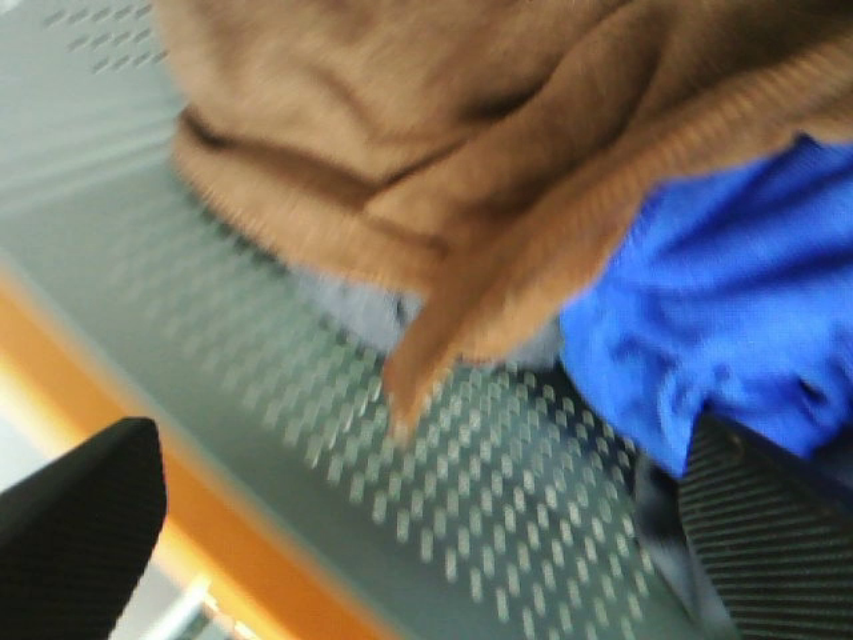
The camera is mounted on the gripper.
Operator: Is the bright blue cloth at (720,320) to the gripper's left or to its right?
Robot: right
Operator: Estimate how much forward motion is left before the fingertips come level with the bright blue cloth at (720,320). Report lengths in cm. Just the number.
Robot: 9.1
